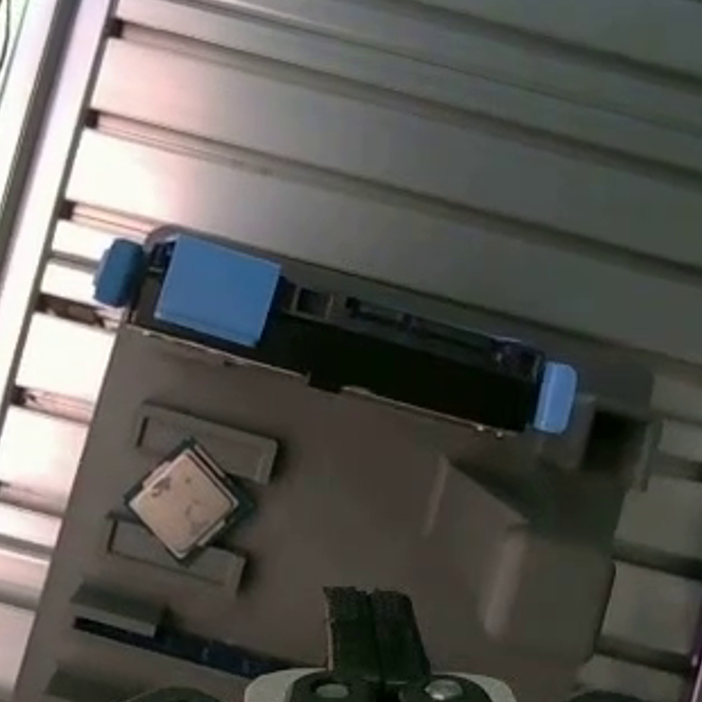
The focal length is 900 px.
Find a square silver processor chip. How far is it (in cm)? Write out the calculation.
Position in the image: (184, 501)
Edges: (152, 533), (221, 471)
Span in the image = √((221 − 152)² + (533 − 471)²) = 93 px
Physical span ≈ 3.6 cm
Depth = focal length × physical span / span in the image = 900 × 3.6 / 93 = 34.8 cm
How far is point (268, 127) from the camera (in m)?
0.377
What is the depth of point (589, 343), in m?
0.375
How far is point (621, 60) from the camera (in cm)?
38.1
